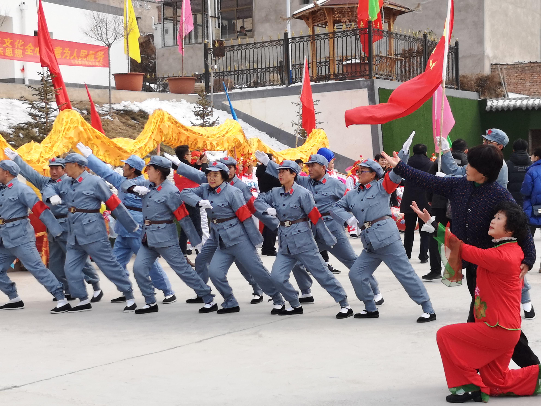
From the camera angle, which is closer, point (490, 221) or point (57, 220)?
point (490, 221)

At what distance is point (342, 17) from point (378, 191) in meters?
15.1

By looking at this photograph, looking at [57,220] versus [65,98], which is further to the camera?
[65,98]

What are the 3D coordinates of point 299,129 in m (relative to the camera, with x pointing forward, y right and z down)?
(19.28, 0.78, -1.99)

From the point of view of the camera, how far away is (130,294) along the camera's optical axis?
7840 millimetres

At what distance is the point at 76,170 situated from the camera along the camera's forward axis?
7.83 m

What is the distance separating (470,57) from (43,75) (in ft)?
55.4

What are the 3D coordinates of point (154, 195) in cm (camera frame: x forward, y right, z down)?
(766, -124, -8)

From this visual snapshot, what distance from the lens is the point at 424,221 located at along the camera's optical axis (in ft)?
15.0

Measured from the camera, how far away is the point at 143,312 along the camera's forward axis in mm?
7602

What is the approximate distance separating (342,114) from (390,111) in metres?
12.5

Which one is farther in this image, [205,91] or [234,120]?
[205,91]

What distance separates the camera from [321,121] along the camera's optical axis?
20.8 metres

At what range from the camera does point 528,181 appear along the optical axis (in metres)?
9.52

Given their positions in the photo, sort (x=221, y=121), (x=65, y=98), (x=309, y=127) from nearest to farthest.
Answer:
(x=65, y=98) → (x=309, y=127) → (x=221, y=121)

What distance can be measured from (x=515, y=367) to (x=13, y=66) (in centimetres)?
1943

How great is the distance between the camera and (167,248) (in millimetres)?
7535

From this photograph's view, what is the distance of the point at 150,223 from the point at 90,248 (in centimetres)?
72

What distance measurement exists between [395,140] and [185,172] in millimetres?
13357

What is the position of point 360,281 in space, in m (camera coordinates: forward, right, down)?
(6.91, 0.87, 0.76)

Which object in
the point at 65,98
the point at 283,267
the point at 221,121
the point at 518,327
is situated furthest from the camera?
the point at 221,121

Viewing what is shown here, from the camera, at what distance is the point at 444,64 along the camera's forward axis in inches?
322

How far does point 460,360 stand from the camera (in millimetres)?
4297
